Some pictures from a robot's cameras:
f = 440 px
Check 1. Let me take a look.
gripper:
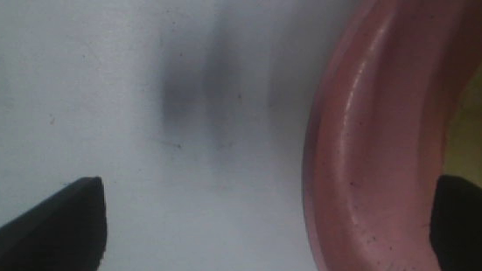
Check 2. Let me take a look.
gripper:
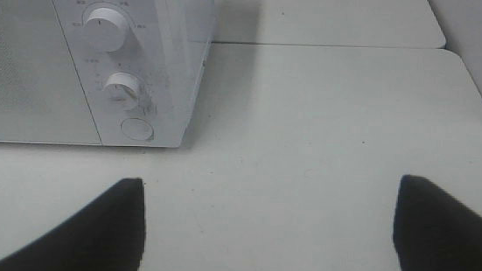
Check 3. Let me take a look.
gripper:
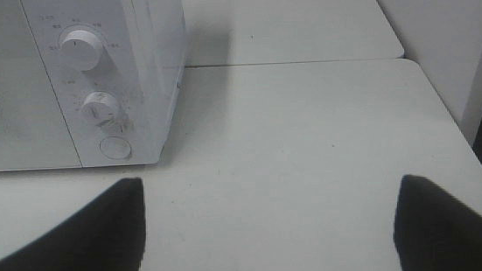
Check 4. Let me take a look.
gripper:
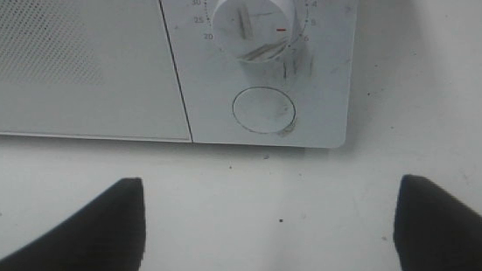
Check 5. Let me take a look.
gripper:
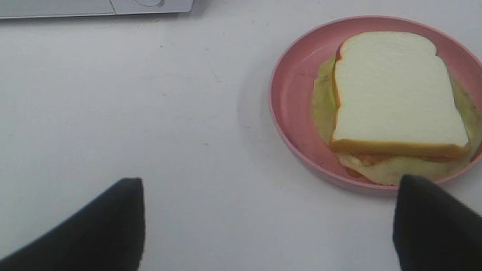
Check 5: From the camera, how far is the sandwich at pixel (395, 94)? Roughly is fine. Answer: 15 inches
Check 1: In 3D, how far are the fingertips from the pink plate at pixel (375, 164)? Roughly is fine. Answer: 2 inches
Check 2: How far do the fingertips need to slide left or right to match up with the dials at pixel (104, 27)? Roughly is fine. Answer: 6 inches to the left
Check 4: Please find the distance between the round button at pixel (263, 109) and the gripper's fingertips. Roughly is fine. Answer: 5 inches
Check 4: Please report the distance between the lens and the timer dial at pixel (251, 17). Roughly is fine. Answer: 8 inches
